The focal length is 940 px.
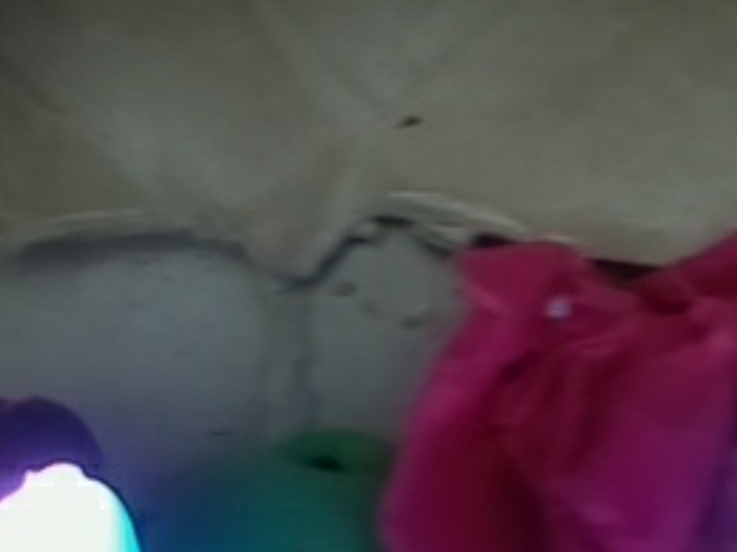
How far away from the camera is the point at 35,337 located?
0.114 metres

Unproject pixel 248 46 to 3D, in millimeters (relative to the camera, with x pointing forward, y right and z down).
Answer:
(115, -15, -28)

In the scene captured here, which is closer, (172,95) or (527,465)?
(527,465)

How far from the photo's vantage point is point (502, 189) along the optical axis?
0.118 m

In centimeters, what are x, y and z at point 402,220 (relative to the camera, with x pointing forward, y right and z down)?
(11.6, 0.4, -0.7)

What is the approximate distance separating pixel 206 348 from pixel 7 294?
0.95 inches

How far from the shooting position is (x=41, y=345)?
0.114 meters

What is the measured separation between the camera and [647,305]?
0.094m

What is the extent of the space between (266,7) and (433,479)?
0.205 ft

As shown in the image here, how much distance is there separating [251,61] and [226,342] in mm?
34

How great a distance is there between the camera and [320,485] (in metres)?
0.092

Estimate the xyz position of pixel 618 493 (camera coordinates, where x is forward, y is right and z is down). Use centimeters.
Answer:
(7.7, 2.0, 1.8)

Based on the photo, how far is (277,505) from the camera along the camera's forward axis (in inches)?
3.57

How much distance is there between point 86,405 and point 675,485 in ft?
0.226

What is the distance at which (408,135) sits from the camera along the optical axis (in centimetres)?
11.8

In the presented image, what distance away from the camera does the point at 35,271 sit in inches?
4.51

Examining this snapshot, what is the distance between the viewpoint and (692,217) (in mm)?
118

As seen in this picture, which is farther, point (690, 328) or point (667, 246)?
point (667, 246)

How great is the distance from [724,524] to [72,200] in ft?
0.236

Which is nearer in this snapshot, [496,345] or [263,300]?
[496,345]
